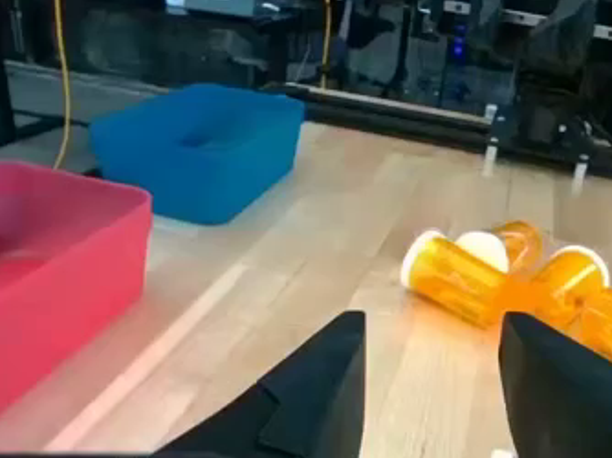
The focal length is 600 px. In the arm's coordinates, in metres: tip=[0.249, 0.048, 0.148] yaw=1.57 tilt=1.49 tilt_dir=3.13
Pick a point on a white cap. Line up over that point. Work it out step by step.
White cap: at (477, 242)
Where the gripper would land: below the image
Offset right in the image ≈ 0.072 m
Offset up in the image ≈ 0.287 m
Image right, in the arm's axes = (cos(yaw), sin(yaw)) = (cos(1.57), sin(1.57)) = (0.001, 1.000)
Image up, in the arm's axes = (-sin(yaw), cos(yaw)) = (-1.000, 0.001)
Move = offset right × image right + offset up × image up = 0.072 × (0.001, 1.000) + 0.287 × (-1.000, 0.001) = (-0.287, 0.072) m
Goal = tip + move = (0.249, 0.048) + (-0.287, 0.072) = (-0.038, 0.120) m
Distance to move = √((-0.287)² + 0.072²) = 0.296 m
Lined up to begin with (within 0.02 m)? 0.296 ≥ 0.02, so no
